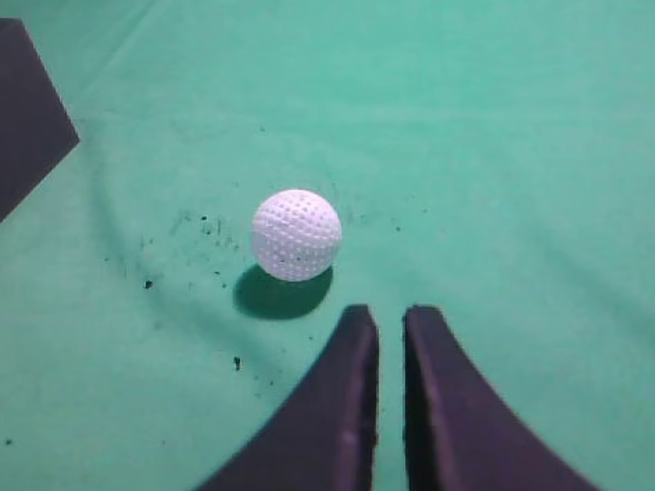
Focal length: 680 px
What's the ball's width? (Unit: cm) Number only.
3.7
